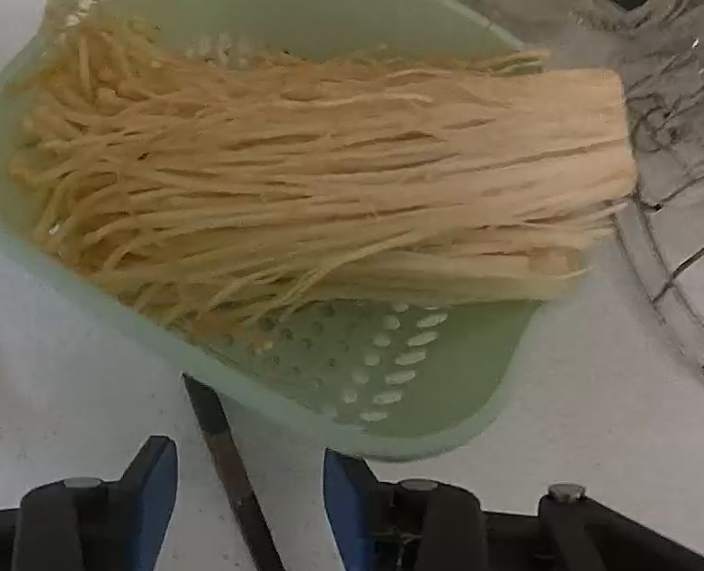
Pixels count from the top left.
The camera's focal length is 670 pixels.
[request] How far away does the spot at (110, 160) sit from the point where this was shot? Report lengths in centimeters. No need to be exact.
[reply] 14
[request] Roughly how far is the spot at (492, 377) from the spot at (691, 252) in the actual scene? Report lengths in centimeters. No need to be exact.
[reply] 17
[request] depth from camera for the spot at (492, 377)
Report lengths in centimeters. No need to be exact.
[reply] 14
